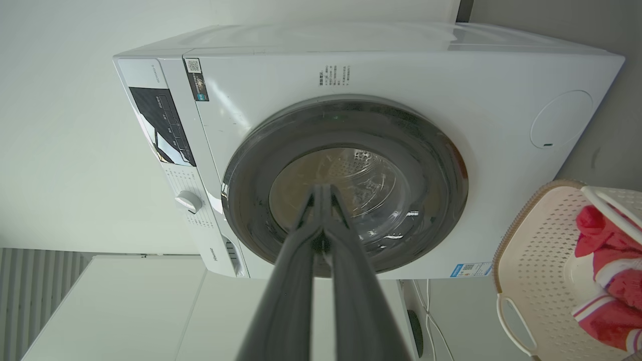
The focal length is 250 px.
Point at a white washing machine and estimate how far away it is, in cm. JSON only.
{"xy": [427, 114], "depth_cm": 41.6}
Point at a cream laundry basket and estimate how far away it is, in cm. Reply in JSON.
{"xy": [544, 284], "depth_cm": 49.9}
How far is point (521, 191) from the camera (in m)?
0.521
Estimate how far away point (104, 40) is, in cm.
84.5
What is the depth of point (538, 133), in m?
0.438
